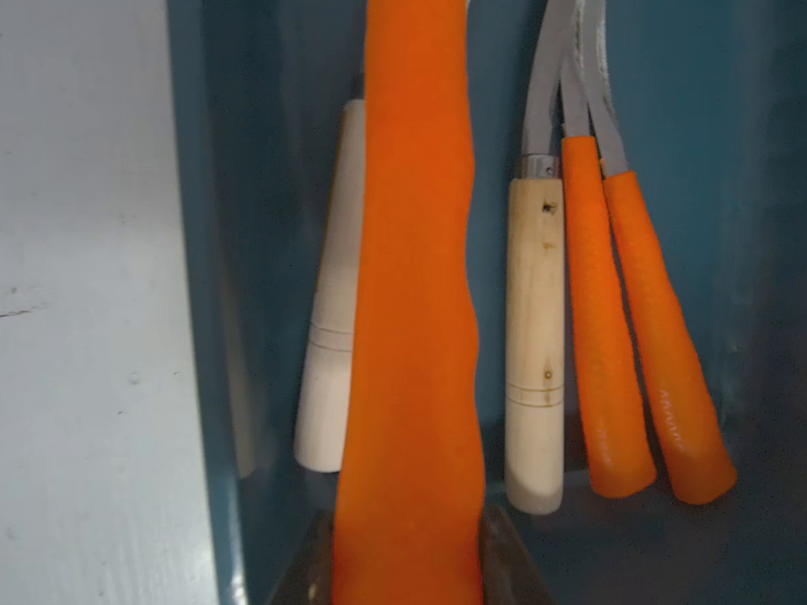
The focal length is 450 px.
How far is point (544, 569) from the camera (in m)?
0.172
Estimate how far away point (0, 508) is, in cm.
16.9
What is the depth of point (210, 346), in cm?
10.9
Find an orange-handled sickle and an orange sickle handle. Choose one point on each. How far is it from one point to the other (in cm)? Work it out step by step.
Orange-handled sickle: pixel (623, 470), depth ≈ 19.4 cm
Orange sickle handle: pixel (703, 476), depth ≈ 19.6 cm
Offset in the image plane ≈ 3.7 cm
Depth offset = 19.6 - 19.4 = 0.2 cm
Straight-line distance = √(offset in the image plane² + depth offset²) = √(3.7² + 0.2²) = 3.7 cm
